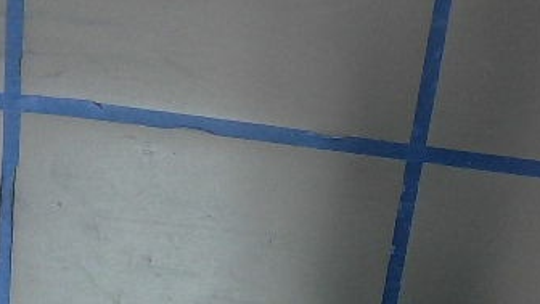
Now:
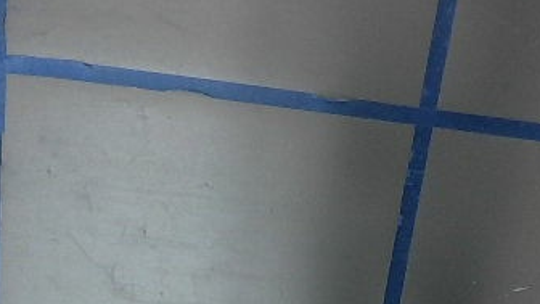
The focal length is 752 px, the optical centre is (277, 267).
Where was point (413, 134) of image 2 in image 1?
[404, 169]
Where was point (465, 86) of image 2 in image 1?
[452, 124]
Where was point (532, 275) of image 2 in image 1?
[519, 303]
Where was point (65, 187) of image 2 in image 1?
[74, 218]
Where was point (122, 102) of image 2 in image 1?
[130, 138]
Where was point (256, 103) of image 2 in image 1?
[256, 140]
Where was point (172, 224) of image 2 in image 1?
[176, 254]
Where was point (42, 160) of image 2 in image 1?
[53, 193]
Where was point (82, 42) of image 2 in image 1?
[93, 83]
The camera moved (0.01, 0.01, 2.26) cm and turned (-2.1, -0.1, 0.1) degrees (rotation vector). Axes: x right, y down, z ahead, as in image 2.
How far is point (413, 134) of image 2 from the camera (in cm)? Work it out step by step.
Match in image 1: (404, 169)
Lens distortion: small
With the camera's turn undone = (404, 169) rotated by (2.1, 0.1, -0.1) degrees = (406, 141)
Disparity in x = 406 - 413 = -7 px, too small to triangulate
Depth ≈ 42.2 cm
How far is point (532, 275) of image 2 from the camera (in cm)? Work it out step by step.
Match in image 1: (519, 303)
Lens distortion: small
With the camera's turn undone = (519, 303) rotated by (2.1, 0.1, -0.1) degrees = (520, 275)
Disparity in x = 520 - 532 = -12 px
Pixels from centre = 520 - 277 = 243 px
Depth = (focal length * move right - pixels from centre * move ahead) / disparity = (752 * 0.01 - 243 * 2.26) / (-12) = (7.52 - 549.18) / (-12) = -541.66 / (-12) = 45.1 cm
